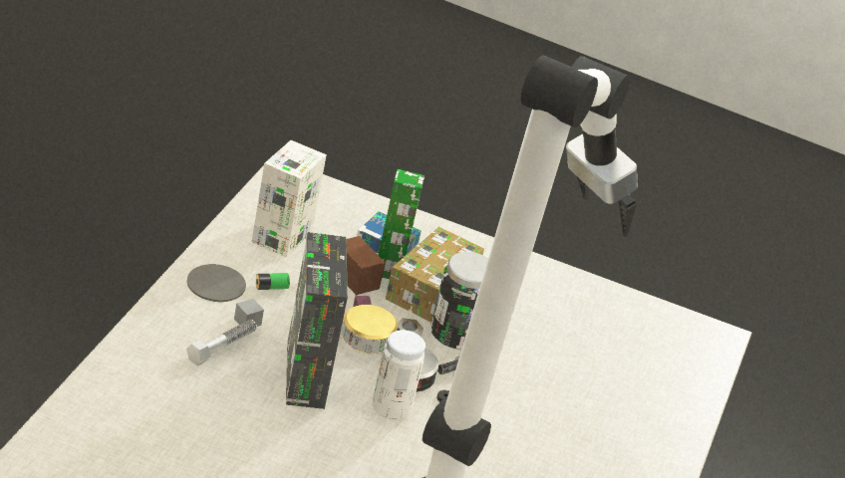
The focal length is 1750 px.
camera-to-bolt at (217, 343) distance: 2.6 metres.
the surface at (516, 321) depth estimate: 2.8 metres.
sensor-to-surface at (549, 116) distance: 2.1 metres.
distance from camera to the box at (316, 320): 2.5 metres.
